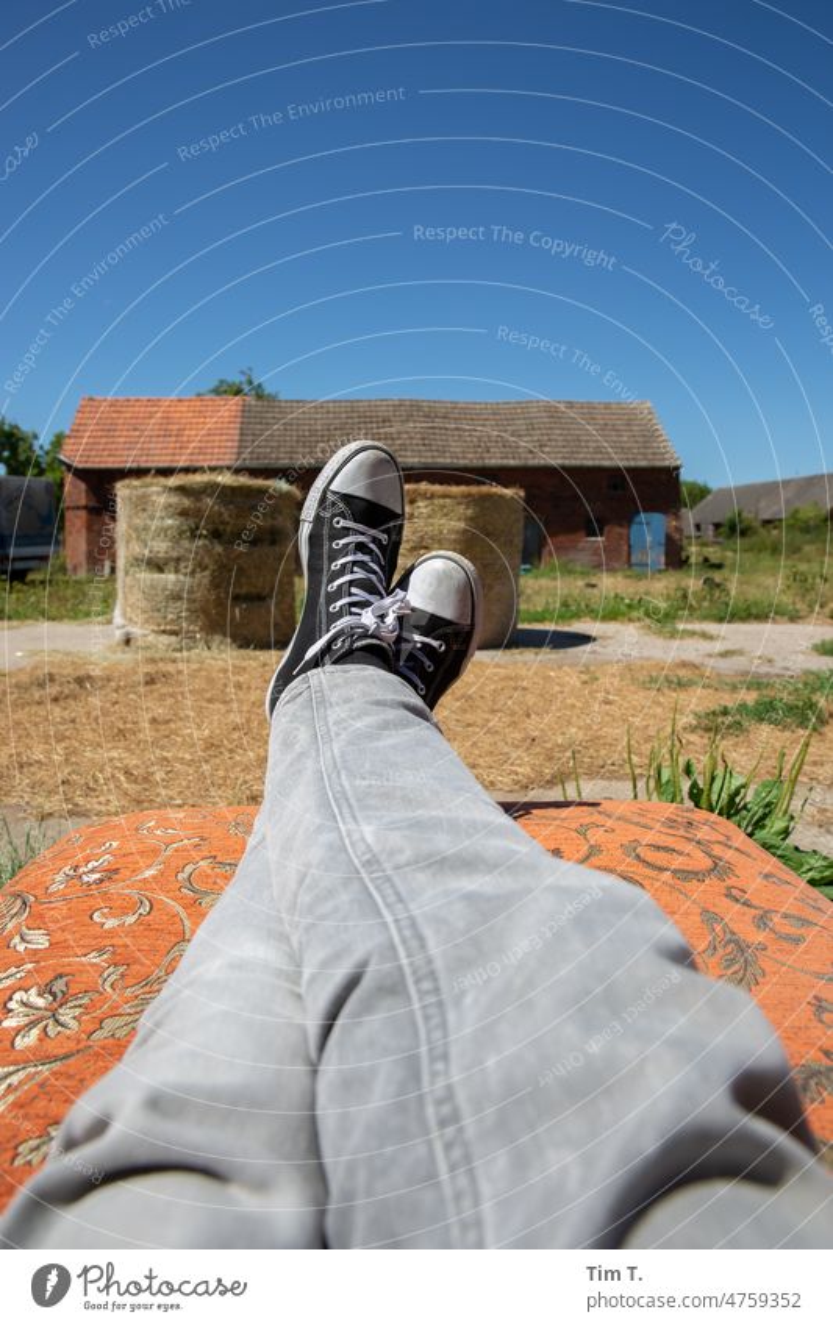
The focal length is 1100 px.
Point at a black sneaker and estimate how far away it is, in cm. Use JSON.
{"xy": [347, 561], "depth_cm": 92.3}
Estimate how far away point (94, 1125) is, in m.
0.55
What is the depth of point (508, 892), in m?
0.57
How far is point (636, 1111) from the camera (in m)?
0.54
